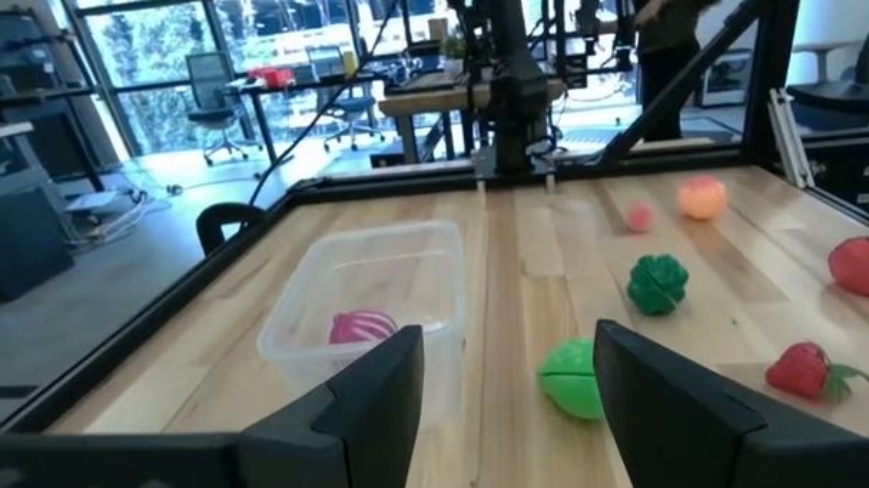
how far r the fingers from the dark green toy pepper @ (x=660, y=276)
Answer in centimeters.
Something like 30.1 cm.
Give the distance from the end effector fingertips to the round red toy fruit @ (x=863, y=259). Answer in centimeters.
Around 40.7 cm, I'd say.
